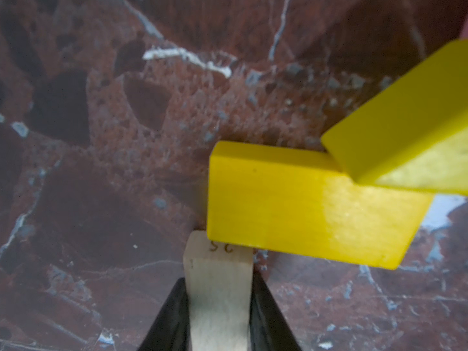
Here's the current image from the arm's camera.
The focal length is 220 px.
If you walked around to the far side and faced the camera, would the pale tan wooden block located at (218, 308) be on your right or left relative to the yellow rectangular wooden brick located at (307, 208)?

Right

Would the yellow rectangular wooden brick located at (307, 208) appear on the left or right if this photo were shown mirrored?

Left

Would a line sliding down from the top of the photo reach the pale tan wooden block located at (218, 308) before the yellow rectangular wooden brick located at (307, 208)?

No

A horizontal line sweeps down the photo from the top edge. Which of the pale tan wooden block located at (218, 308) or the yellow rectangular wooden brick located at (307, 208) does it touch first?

The yellow rectangular wooden brick

